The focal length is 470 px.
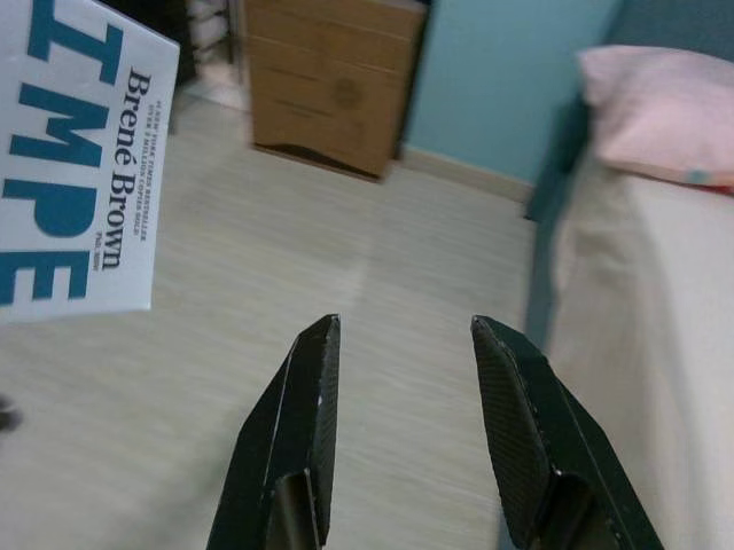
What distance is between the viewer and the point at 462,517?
76.4 centimetres

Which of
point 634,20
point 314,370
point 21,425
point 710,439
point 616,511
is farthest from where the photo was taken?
point 634,20

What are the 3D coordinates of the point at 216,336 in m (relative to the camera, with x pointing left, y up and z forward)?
(0.287, -0.117, 0.887)

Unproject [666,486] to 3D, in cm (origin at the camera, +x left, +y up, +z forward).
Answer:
(-25.4, -18.0, 40.4)

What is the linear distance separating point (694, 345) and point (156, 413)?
2.517ft

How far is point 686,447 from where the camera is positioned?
0.41 m

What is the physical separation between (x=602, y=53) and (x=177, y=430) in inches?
42.16

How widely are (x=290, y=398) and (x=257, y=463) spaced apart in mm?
12

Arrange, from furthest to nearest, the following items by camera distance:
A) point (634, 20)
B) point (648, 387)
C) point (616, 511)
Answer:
point (634, 20) > point (648, 387) > point (616, 511)

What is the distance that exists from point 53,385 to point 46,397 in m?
0.02

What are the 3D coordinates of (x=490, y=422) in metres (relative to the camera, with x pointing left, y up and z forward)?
(-0.024, -0.029, 0.093)

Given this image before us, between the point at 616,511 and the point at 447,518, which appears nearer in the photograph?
the point at 616,511

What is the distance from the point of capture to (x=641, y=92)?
0.82 meters

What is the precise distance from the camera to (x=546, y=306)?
895mm

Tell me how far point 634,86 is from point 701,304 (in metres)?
0.48

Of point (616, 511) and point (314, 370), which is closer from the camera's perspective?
point (616, 511)

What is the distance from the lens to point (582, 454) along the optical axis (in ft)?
0.23

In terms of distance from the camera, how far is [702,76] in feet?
2.70

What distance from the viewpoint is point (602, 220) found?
0.79 meters

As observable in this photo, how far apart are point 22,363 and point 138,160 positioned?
781 mm

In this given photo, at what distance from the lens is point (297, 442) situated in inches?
2.78

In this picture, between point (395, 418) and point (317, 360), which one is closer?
point (317, 360)

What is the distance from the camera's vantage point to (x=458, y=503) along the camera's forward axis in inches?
30.46
